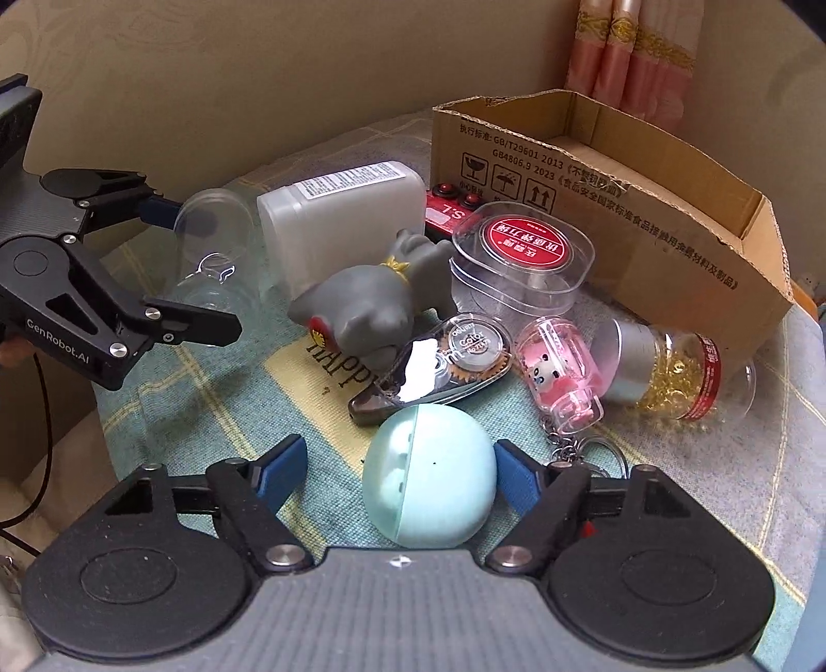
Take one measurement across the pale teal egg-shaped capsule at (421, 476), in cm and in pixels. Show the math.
True size ≈ 4.5 cm
Edges: (363, 476), (496, 476)
Size in the image = 496 - 363 = 133 px
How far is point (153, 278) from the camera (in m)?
0.228
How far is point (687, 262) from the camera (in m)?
0.160
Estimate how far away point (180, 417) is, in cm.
16.6
